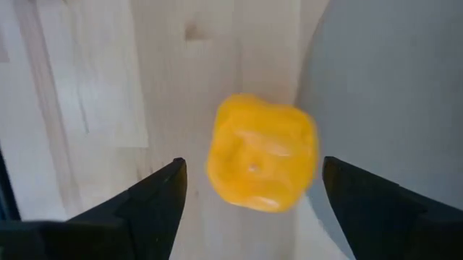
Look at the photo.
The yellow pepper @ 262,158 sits 28 mm from the gripper's fingertips.
